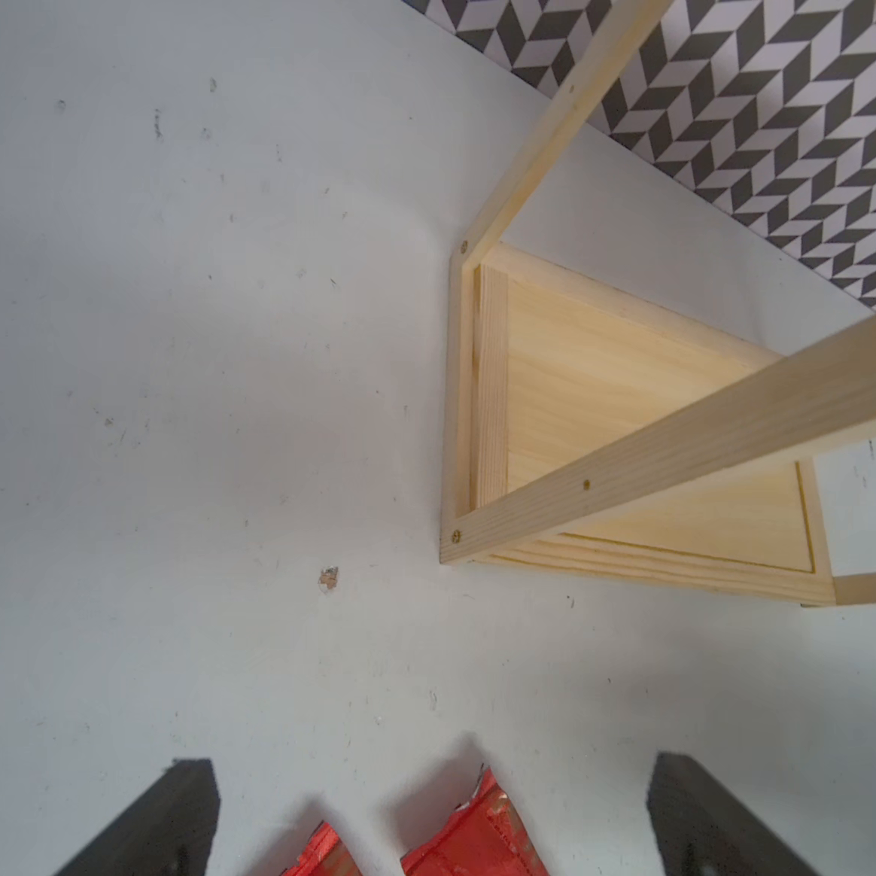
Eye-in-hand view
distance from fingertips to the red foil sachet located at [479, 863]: 16.6 cm.
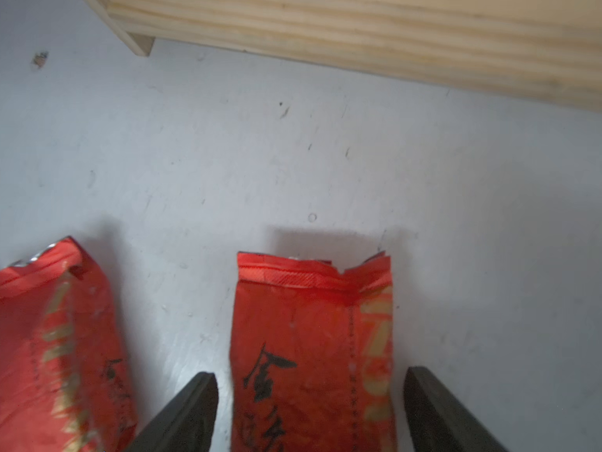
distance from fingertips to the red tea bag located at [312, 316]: 2.7 cm.
